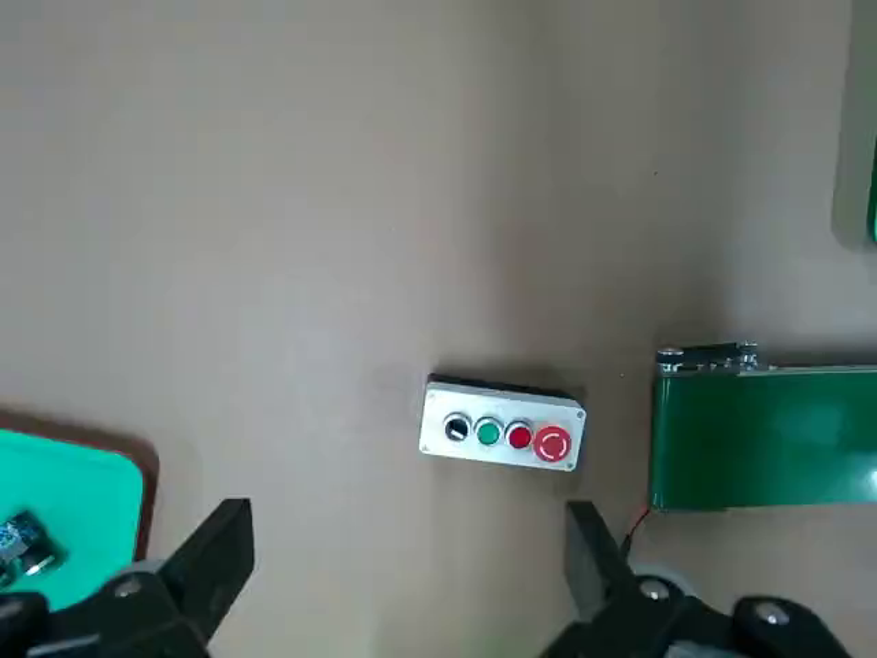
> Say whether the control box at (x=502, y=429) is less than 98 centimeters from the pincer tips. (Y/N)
Y
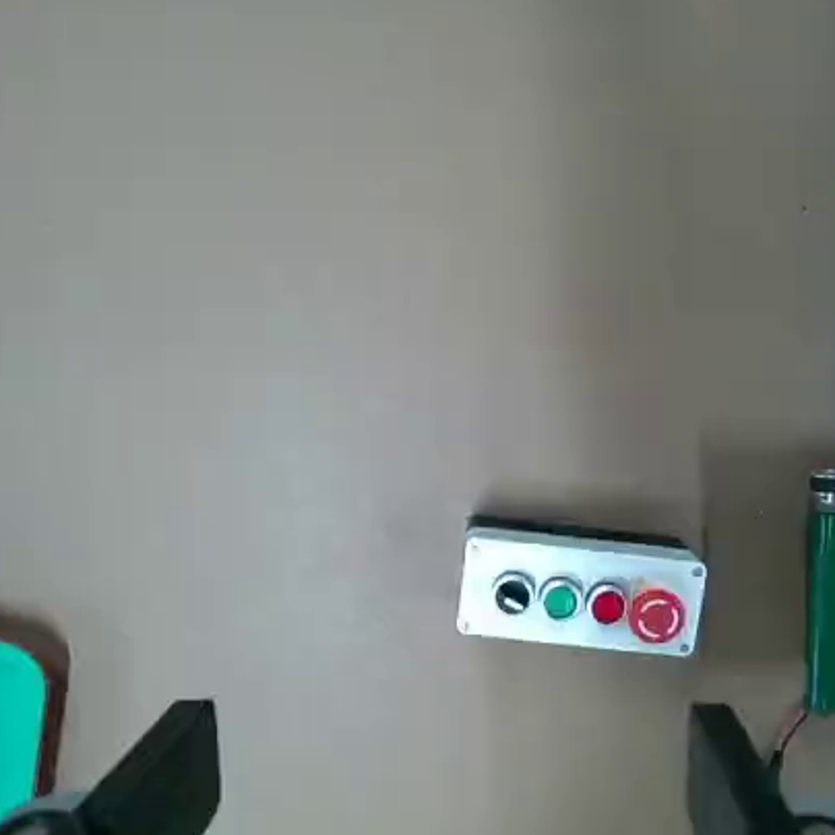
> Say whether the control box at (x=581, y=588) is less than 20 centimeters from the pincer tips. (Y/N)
N
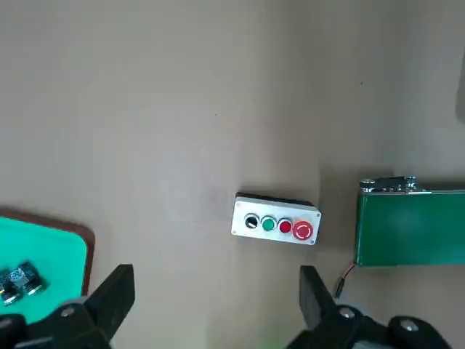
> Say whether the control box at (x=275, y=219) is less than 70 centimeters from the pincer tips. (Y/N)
Y
